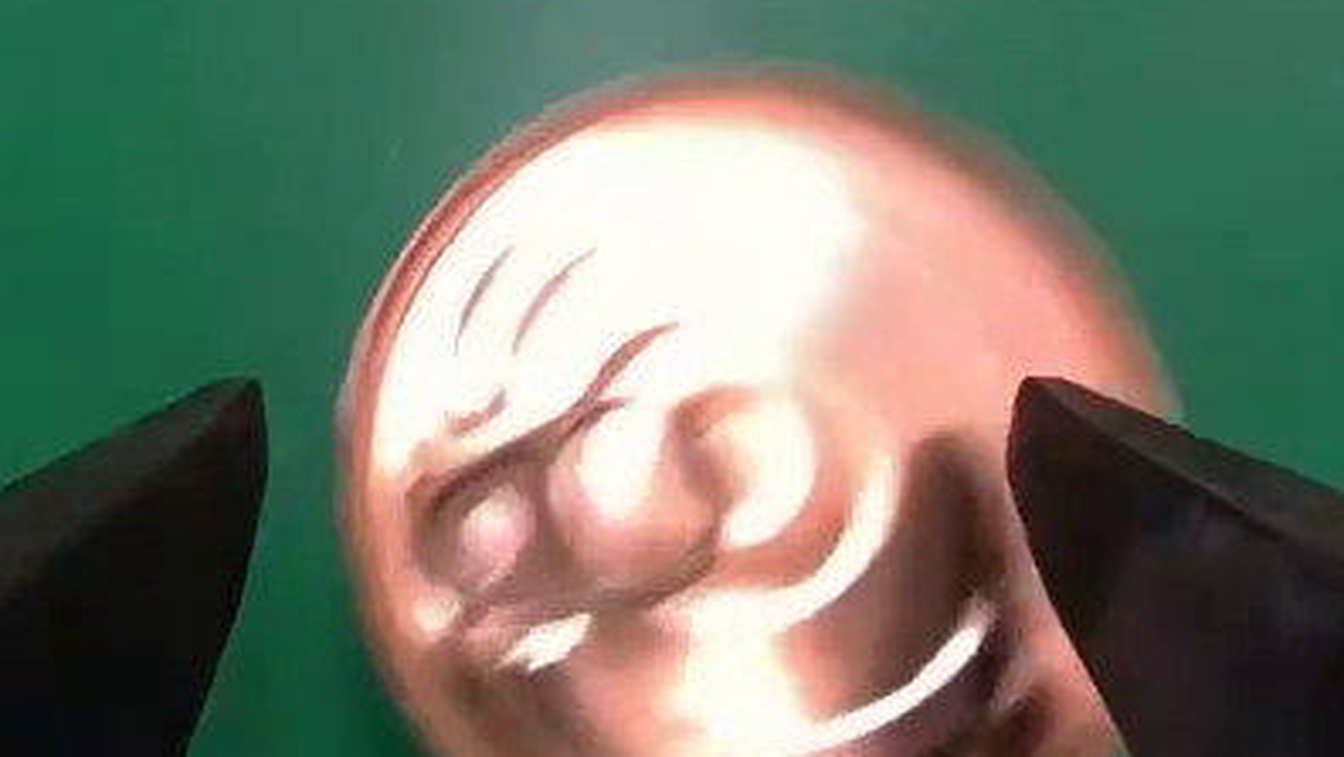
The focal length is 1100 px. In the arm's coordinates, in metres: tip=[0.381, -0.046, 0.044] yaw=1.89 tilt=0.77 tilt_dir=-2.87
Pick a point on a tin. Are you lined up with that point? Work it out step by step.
Tin: at (826, 694)
Where the gripper would land, going straight down: (609, 522)
Error right in the picture: about 0.017 m
Error up in the picture: about -0.023 m
Picture right, in the arm's axes = (cos(yaw), sin(yaw)) = (cos(1.89), sin(1.89)) = (-0.314, 0.949)
Picture up, in the arm's axes = (-sin(yaw), cos(yaw)) = (-0.949, -0.314)
Move = error right * picture right + error up * picture up = 0.017 * (-0.314, 0.949) + (-0.023) * (-0.949, -0.314) = (0.016, 0.023) m
Target = tip + move = (0.381, -0.046) + (0.016, 0.023) = (0.397, -0.023) m
Length of the move = sqrt(0.016^2 + 0.023^2) = 0.028 m
Lined up (within 0.02 m)? 0.028 >= 0.02, so no
